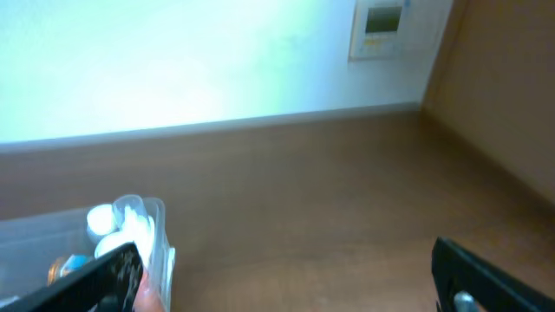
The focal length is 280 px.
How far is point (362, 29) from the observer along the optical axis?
628 millimetres

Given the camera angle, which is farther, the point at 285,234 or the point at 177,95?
the point at 177,95

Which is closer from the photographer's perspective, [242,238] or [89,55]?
[242,238]

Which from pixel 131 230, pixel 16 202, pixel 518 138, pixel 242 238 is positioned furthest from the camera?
pixel 518 138

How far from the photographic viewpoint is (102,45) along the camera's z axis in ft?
1.85

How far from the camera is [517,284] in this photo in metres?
0.06

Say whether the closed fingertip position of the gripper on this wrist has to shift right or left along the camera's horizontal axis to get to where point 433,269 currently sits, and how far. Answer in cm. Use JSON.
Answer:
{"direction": "right", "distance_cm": 4.9}

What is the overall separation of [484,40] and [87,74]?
83.9cm

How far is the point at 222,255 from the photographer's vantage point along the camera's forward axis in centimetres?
40.3

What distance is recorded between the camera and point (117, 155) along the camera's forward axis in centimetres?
60.0

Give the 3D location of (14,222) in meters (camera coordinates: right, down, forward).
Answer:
(-0.304, 0.078, 0.325)

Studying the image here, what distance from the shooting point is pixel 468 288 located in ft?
0.23

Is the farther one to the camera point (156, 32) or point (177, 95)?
point (177, 95)

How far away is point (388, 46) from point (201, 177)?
522 millimetres

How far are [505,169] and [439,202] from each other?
0.629ft

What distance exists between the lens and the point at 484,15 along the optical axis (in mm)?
579

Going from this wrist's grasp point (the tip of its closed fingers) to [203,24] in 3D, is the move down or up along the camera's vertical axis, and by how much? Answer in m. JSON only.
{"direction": "up", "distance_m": 0.303}

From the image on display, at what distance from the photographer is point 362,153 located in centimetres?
59.5

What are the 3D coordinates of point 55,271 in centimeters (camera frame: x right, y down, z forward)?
(-26.8, 14.3, 34.0)

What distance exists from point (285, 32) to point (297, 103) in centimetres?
17.7

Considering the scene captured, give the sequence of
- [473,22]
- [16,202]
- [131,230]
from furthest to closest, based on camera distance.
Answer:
[473,22]
[16,202]
[131,230]

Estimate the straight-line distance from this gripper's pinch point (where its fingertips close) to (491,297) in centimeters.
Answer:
5.9

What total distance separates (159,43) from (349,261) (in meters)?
0.55

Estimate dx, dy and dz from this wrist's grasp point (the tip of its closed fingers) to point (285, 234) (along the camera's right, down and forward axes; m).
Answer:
(0.017, 0.087, 0.337)

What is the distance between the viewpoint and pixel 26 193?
0.51m

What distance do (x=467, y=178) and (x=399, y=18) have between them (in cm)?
37.7

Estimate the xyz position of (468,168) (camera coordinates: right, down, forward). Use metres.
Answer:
(0.383, 0.027, 0.552)
